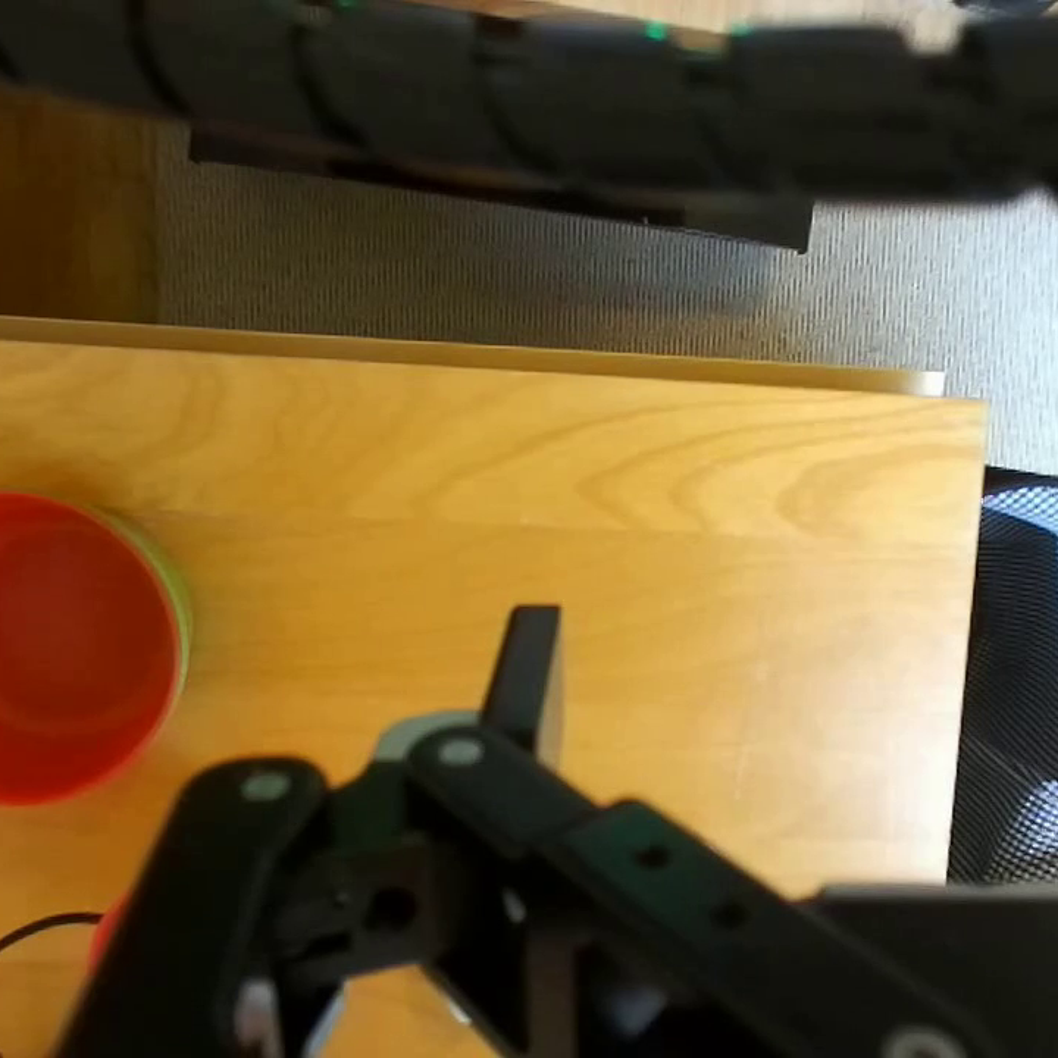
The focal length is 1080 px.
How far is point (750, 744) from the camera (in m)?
0.49
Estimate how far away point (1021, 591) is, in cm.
86.7
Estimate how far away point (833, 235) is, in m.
1.20
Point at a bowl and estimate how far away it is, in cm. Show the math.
Position in the image: (13, 648)
Endpoints: (11, 492), (11, 804)
Size in pixels = 804 - 492 = 312 px
Actual size: about 11.9 cm
Depth = focal length * actual size / size in pixels = 1080 * 11.9 / 312 = 41.2 cm
